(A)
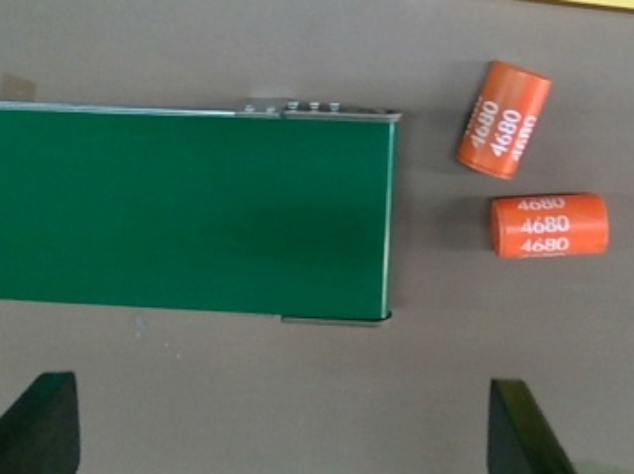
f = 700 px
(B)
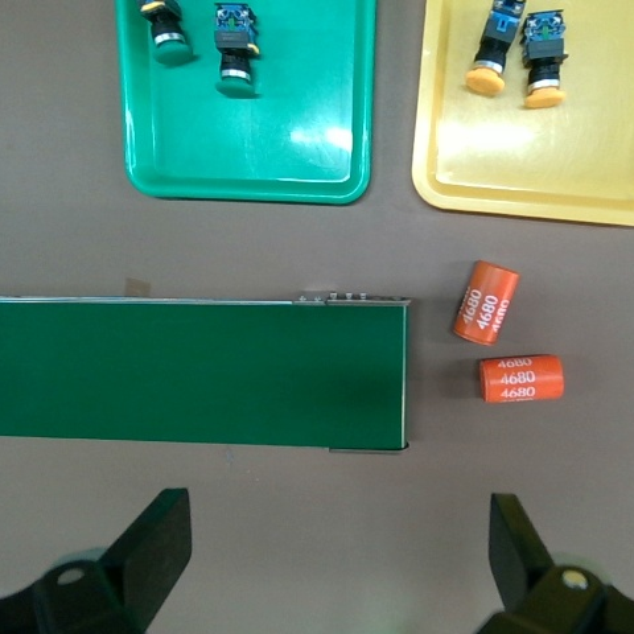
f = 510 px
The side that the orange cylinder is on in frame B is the right.
